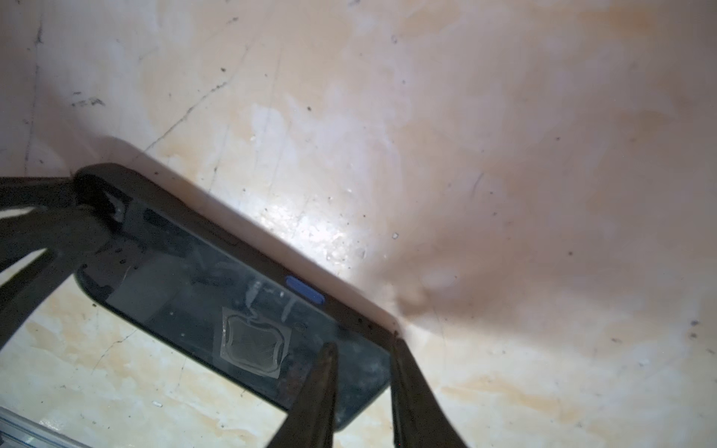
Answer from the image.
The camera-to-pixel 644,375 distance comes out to 97 mm.
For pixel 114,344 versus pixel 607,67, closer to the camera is pixel 607,67.
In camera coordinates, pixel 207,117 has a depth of 90 mm.
